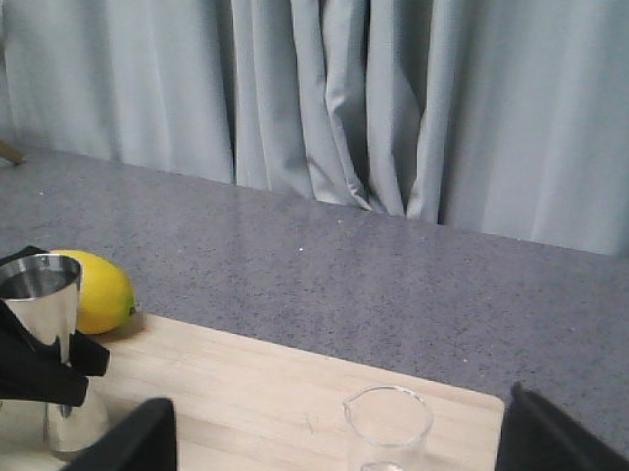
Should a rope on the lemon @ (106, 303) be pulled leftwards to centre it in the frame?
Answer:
No
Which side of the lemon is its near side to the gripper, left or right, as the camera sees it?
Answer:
Right
